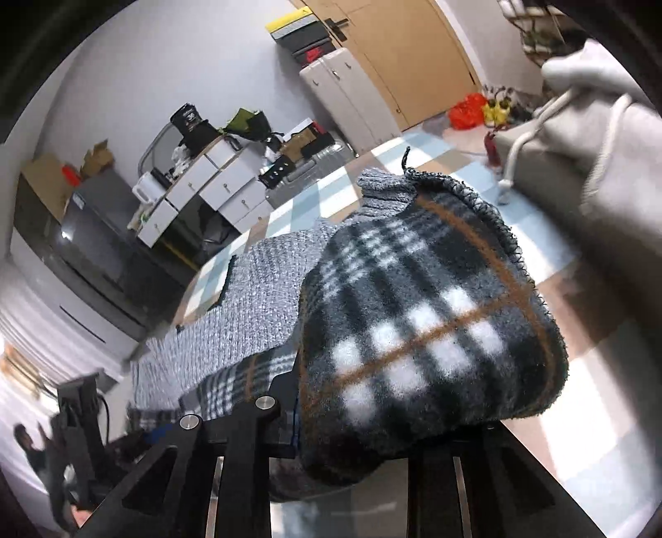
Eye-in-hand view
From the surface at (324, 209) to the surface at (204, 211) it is 4.8 feet.
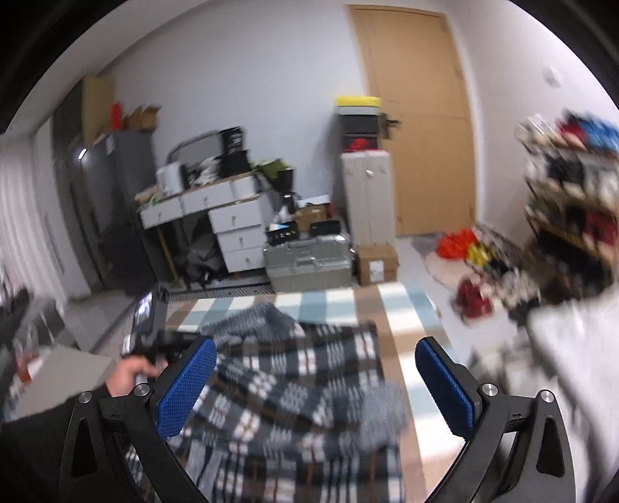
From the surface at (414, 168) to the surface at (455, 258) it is 2.5 feet.
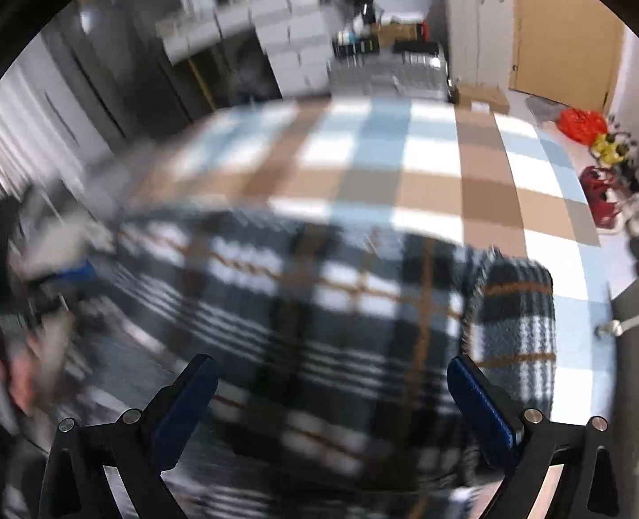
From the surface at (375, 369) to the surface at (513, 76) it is 5.8 feet.
